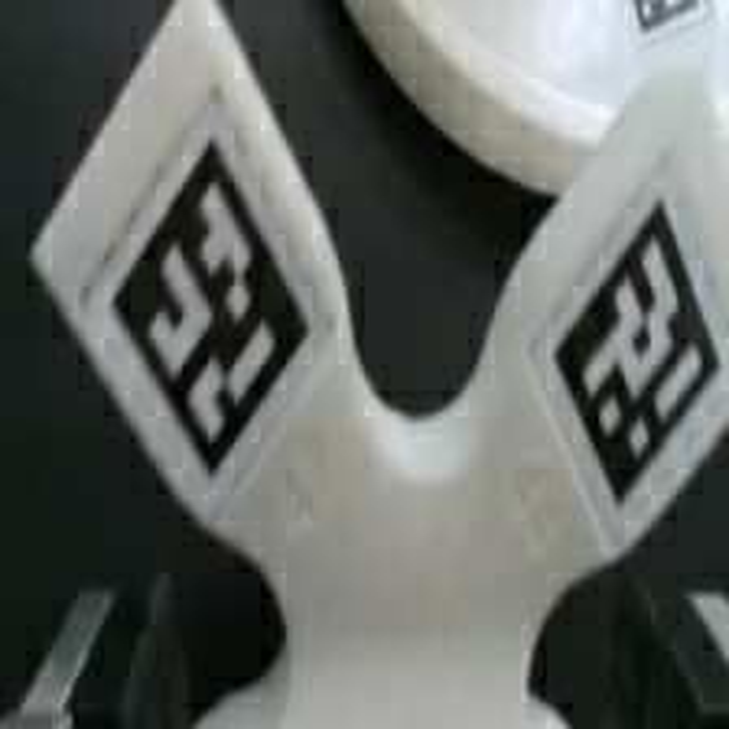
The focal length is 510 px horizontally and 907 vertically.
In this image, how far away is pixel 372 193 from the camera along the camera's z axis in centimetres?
13.9

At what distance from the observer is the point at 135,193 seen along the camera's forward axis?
0.228 feet

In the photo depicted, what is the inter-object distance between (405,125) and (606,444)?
3.18 inches

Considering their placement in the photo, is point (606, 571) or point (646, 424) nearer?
point (646, 424)

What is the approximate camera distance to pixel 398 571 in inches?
3.24

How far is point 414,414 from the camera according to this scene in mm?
132

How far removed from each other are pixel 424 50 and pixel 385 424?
0.230 ft

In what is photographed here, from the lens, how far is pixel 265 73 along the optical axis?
0.140 metres

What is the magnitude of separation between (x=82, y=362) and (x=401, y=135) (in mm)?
88

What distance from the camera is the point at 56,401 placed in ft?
0.402

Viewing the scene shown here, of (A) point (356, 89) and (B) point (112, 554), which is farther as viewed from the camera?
(A) point (356, 89)

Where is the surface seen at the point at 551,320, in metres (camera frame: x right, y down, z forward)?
(0.028, -0.003, 0.078)

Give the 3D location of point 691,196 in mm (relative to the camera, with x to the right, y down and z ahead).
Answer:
(48, -13, 76)

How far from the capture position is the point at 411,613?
8.4cm

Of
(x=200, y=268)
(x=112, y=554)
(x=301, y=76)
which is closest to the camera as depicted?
(x=200, y=268)

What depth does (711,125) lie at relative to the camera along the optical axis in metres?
0.075

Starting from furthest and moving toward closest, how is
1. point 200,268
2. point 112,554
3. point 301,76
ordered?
point 301,76 → point 112,554 → point 200,268

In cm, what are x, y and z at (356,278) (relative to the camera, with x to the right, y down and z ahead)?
(-0.3, -1.2, 13.5)

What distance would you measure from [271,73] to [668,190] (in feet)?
0.329

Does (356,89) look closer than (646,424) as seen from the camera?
No

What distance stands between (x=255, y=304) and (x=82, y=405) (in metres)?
0.073

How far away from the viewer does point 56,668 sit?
0.226ft
